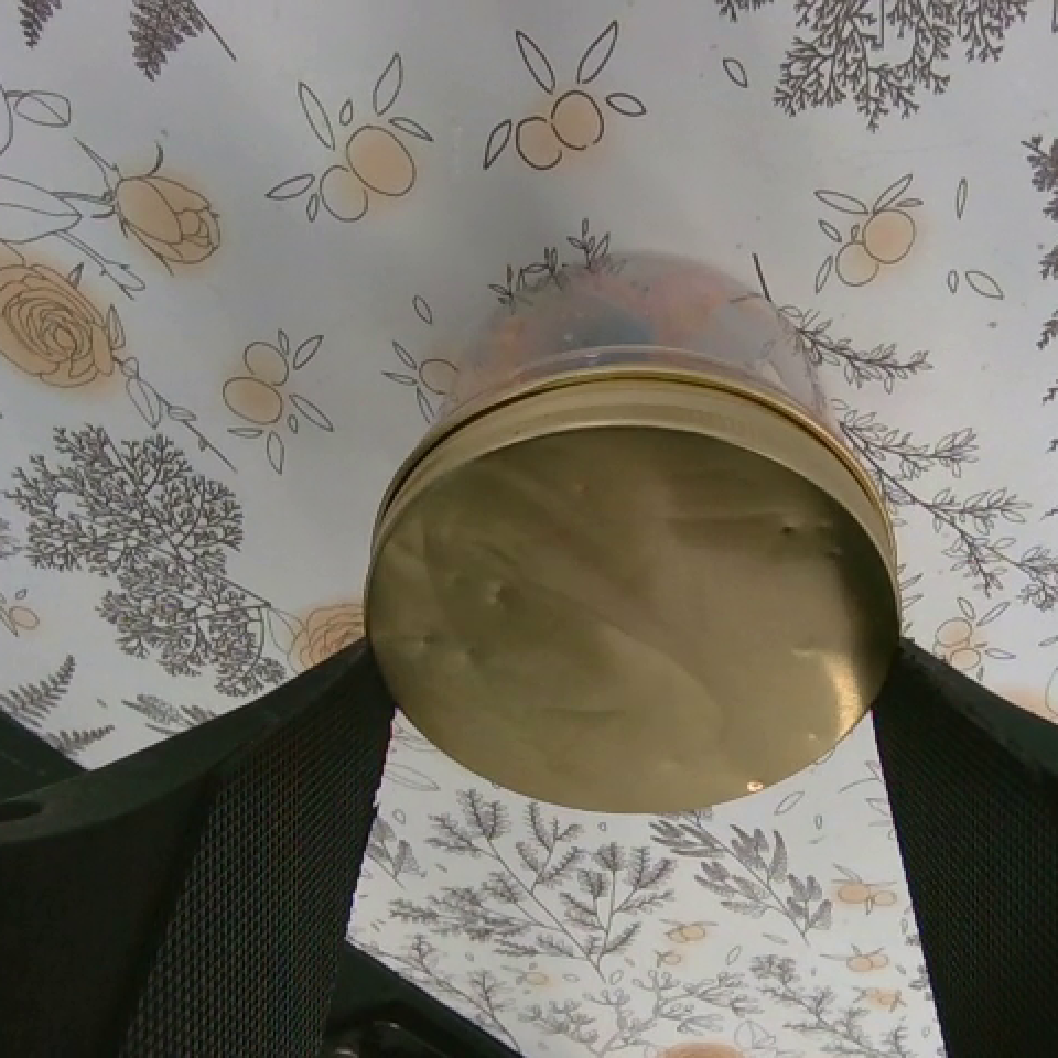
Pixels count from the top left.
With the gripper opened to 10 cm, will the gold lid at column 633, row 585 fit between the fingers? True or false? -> True.
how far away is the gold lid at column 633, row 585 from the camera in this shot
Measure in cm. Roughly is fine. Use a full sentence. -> The depth of the gold lid at column 633, row 585 is 12 cm.
